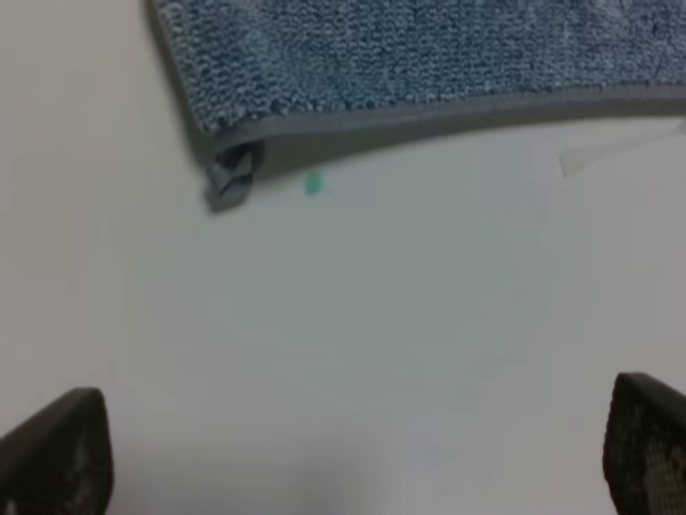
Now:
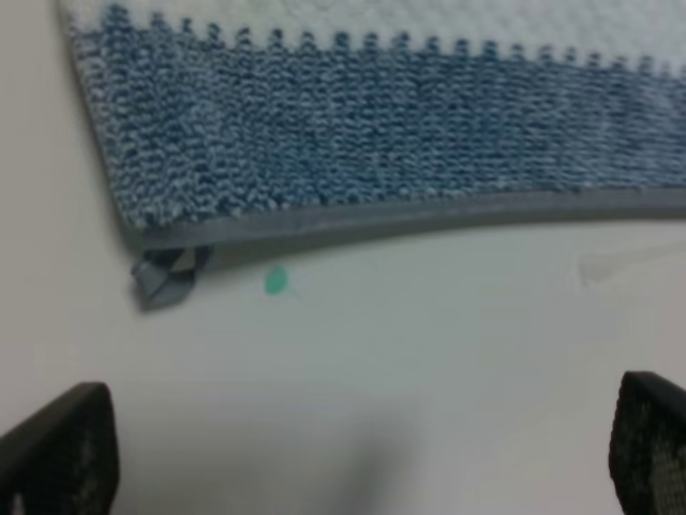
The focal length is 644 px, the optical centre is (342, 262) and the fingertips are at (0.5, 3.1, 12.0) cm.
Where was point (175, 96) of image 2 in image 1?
[233, 26]
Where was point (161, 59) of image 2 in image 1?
[221, 0]
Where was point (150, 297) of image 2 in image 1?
[221, 192]
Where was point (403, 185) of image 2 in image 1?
[408, 92]
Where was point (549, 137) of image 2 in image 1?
[523, 47]
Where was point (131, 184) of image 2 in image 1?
[206, 96]
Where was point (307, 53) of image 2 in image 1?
out of view
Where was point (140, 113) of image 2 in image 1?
[210, 40]
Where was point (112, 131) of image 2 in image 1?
[189, 57]
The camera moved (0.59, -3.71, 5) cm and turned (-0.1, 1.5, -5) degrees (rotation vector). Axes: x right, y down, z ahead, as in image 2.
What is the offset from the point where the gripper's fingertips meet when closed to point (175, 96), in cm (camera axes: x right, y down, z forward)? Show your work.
Match in image 1: (233, 26)
Lens distortion: small
With the camera's turn undone = (233, 26) rotated by (0.1, -1.5, 5) degrees = (237, 14)
Shift in y = 14 − 96 = -82 px
Pixels from centre = 14 − 262 = -248 px
Depth = (focal length × move down − pixels from centre × move ahead) ÷ shift = (644 × (-3.71) − (-248) × 5) ÷ (-82) = (-2389.24 − (-1240)) ÷ (-82) = -1149.24 ÷ (-82) = 14.0 cm
Right of the camera = (x − centre x) × depth ÷ focal length = (175 − 342) × 14.0 ÷ 644 = -3.6 cm
Down from the camera = (y − centre y) × depth ÷ focal length = (96 − 262) × 14.0 ÷ 644 = -3.6 cm
From the fingertips = (right, down, depth) − fingertips = (-3.6, -3.6, 14.0) − (0.5, 3.1, 12.0) = (-4.1, -6.7, 2.0) cm
Would the fingertips close on that exact spot? no
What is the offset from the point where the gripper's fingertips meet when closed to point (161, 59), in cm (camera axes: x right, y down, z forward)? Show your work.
Match in image 1: (221, 0)
Lens distortion: small
With the camera's turn undone = (221, 0) rotated by (0.1, -1.5, 5) degrees = (227, -13)
Shift in y = -13 − 59 = -72 px
Pixels from centre = -13 − 262 = -275 px
Depth = (focal length × move down − pixels from centre × move ahead) ÷ shift = (644 × (-3.71) − (-275) × 5) ÷ (-72) = (-2389.24 − (-1375)) ÷ (-72) = -1014.24 ÷ (-72) = 14.1 cm
Right of the camera = (x − centre x) × depth ÷ focal length = (161 − 342) × 14.1 ÷ 644 = -4.0 cm
Down from the camera = (y − centre y) × depth ÷ focal length = (59 − 262) × 14.1 ÷ 644 = -4.4 cm
From the fingertips = (right, down, depth) − fingertips = (-4.0, -4.4, 14.1) − (0.5, 3.1, 12.0) = (-4.5, -7.5, 2.1) cm
Would the fingertips close on that exact spot? no
